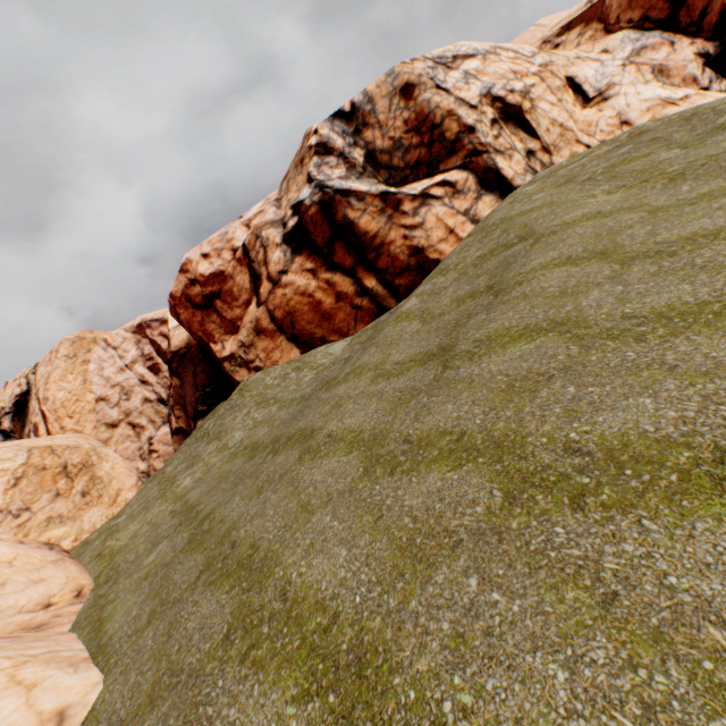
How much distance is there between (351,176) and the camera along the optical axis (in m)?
22.5

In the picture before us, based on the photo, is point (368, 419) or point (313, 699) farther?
point (368, 419)

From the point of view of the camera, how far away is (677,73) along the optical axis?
87.8 ft

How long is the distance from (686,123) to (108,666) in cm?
2432

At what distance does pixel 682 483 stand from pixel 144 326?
5774 cm

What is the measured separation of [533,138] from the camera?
2211 centimetres

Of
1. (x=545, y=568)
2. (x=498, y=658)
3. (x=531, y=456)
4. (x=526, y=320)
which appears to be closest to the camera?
(x=498, y=658)

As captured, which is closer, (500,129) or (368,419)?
(368,419)

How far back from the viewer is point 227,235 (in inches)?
1062

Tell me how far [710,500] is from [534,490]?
1450 mm

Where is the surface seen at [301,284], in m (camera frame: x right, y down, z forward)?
(-3.95, -5.03, 23.17)

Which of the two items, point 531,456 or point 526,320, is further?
point 526,320

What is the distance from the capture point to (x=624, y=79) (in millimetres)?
26328

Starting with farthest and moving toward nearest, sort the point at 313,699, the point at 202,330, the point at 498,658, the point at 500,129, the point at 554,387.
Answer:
1. the point at 202,330
2. the point at 500,129
3. the point at 554,387
4. the point at 313,699
5. the point at 498,658

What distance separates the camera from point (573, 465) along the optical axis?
406cm

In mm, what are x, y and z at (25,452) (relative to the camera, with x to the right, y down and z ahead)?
(-19538, 5155, 21016)

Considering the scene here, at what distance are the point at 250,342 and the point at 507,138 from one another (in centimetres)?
2025

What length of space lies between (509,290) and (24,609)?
16930 mm

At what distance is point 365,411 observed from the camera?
926 centimetres

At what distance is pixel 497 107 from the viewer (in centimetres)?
2173

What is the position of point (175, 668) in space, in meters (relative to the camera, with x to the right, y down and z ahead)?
(-2.68, 4.36, 5.18)

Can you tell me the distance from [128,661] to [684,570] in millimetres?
8573

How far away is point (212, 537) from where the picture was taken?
29.1 ft
